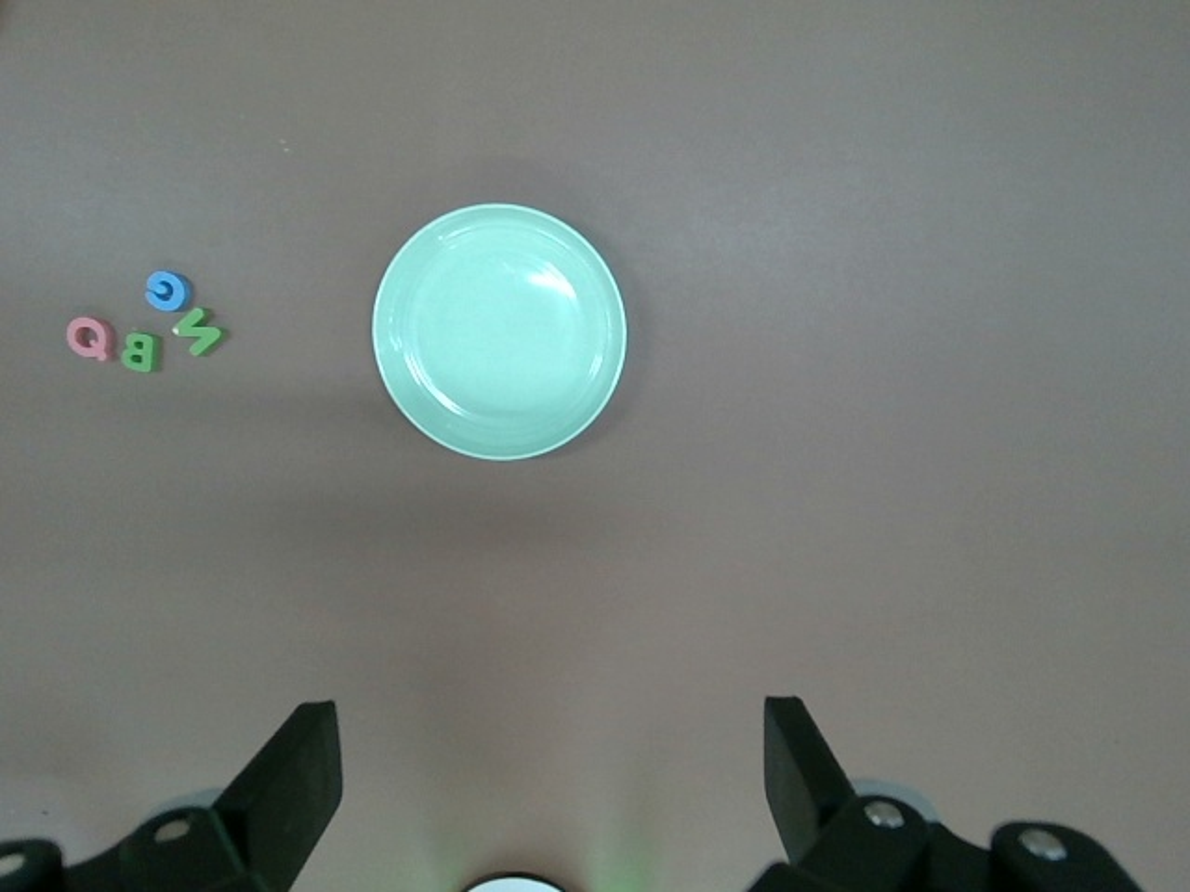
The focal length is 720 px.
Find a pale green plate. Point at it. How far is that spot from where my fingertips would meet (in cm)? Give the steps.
Where the fingertips would meet: at (551, 710), depth ≈ 16.4 cm
Pale green plate: at (497, 320), depth ≈ 58.1 cm
Ahead = object depth - fingertip depth = 58.1 - 16.4 = 41.7 cm
Right of the fingertips ≈ -7.1 cm
Down from the fingertips ≈ -16.3 cm
Straight-line distance = √(ahead² + right² + down²) = √(41.7² + (-7.1)² + (-16.3)²) = 45.3 cm
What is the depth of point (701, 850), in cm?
67.9
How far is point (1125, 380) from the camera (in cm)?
58.2
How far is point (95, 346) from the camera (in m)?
0.588
